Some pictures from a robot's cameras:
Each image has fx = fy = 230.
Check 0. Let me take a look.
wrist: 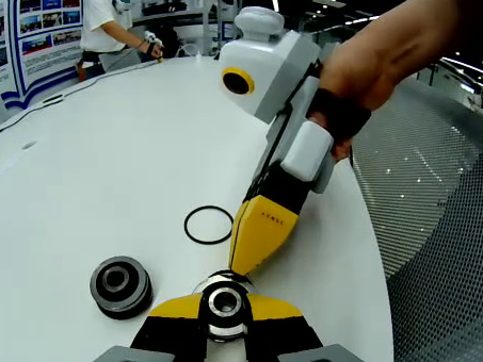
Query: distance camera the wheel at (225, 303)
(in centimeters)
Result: 12.0 centimeters
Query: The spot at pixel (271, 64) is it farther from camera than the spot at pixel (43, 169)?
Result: No
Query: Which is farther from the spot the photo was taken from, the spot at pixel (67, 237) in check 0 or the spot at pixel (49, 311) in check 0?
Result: The spot at pixel (67, 237) in check 0
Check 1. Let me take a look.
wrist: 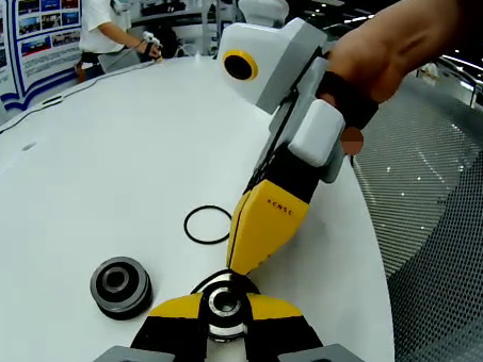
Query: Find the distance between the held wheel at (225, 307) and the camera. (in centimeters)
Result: 12.0 centimeters
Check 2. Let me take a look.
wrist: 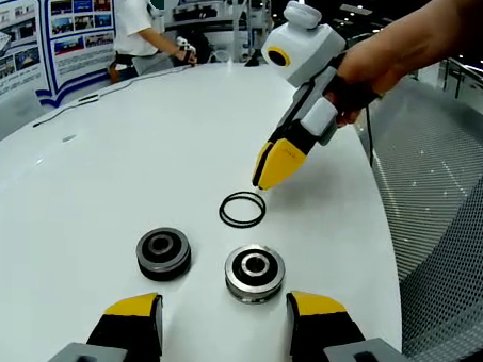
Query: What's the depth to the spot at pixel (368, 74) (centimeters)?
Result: 18.9 centimeters
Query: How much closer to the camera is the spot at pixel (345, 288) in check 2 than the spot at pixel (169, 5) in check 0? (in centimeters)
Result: 161.9 centimeters
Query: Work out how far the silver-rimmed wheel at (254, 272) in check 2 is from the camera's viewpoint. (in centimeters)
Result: 13.9 centimeters
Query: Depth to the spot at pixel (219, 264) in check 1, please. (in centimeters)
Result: 15.9 centimeters
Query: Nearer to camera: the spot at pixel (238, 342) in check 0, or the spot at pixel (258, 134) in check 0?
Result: The spot at pixel (238, 342) in check 0
